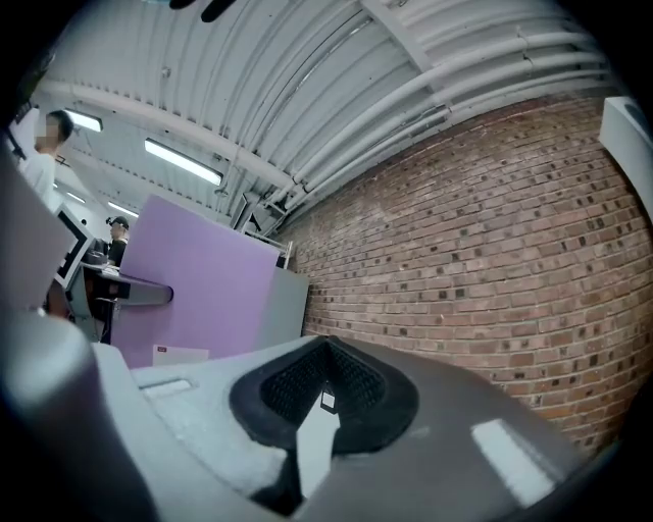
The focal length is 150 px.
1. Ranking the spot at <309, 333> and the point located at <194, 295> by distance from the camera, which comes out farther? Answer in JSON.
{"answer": "spot at <309, 333>"}
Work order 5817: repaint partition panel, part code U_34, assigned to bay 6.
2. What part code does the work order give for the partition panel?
The part code given is U_34.
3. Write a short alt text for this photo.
A tilted fisheye view from a gripper shows a room with a brick wall, a purple panel and a white ceiling with pipes.
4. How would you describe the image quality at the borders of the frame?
The fisheye lens bends the view and leaves the corners dark, and the nearest parts at the bottom look soft.
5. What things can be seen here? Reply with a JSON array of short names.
["brick wall", "purple panel", "ceiling pipes", "ceiling lights", "people", "black and grey gripper parts"]
